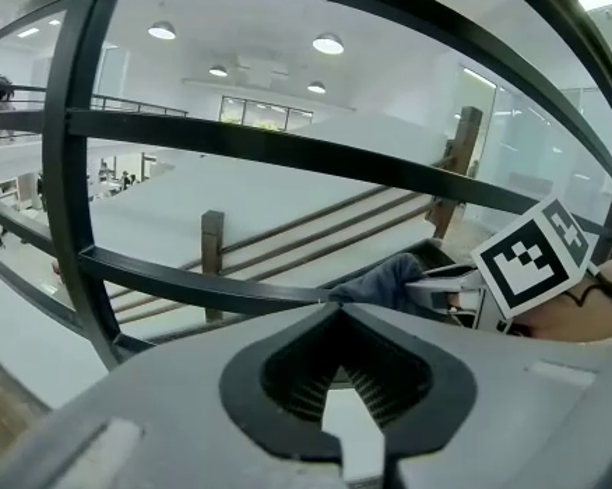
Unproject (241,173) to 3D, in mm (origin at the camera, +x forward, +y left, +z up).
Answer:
(1568, 517, 533)

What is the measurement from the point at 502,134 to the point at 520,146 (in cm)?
36.2

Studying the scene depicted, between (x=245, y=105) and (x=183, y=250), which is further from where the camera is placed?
(x=245, y=105)

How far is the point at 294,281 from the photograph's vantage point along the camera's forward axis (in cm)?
195.2

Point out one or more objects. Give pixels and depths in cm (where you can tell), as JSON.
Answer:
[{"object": "railing bars", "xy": [305, 148]}, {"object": "cloth", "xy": [382, 281], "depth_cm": 25.7}]

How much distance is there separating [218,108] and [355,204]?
705.3cm

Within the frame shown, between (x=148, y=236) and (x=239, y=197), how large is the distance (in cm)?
101.5

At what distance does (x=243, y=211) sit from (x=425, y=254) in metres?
1.600

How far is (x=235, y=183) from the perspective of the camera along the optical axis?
5.257 ft

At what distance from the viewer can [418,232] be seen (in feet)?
5.733

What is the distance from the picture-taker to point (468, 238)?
1.956m

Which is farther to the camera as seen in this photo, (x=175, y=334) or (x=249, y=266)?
(x=175, y=334)

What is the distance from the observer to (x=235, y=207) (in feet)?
5.535

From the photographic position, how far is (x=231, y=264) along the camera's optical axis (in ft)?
6.285

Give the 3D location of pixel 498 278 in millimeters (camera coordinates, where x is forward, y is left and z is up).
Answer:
(131, -150, -35)

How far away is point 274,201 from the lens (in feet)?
5.450

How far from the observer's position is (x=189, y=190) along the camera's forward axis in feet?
5.332

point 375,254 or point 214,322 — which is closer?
point 375,254
